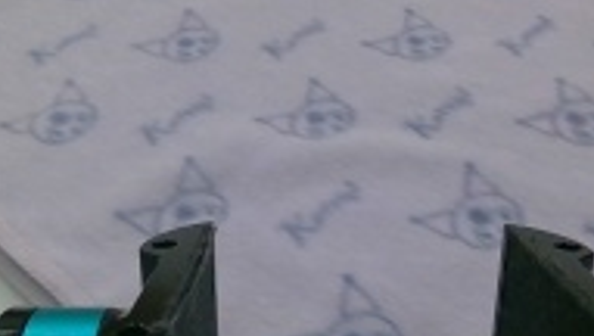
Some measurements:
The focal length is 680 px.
> How far off is the spot at pixel x=135, y=244 from whoever took this picture? Roughly is fine.
About 189 millimeters
> What's the depth of the spot at pixel x=203, y=32 in this frame? Roughly is fine.
About 259 millimeters
> How far does the towel at x=443, y=73 sit from the spot at pixel x=76, y=238? Roughly is fine.
About 134 millimeters
> In terms of depth, which comes first from the camera: the spot at pixel x=66, y=225 or the towel at x=443, y=73?
The spot at pixel x=66, y=225
> What is the depth value of the spot at pixel x=446, y=281? Roughly is fine.
About 179 millimeters
> How far back from the lens is the spot at pixel x=259, y=200? Roughly is fine.
About 200 millimeters
> So how far away from us is the spot at pixel x=253, y=197 in this picture? Roughly is fine.
About 201 millimeters
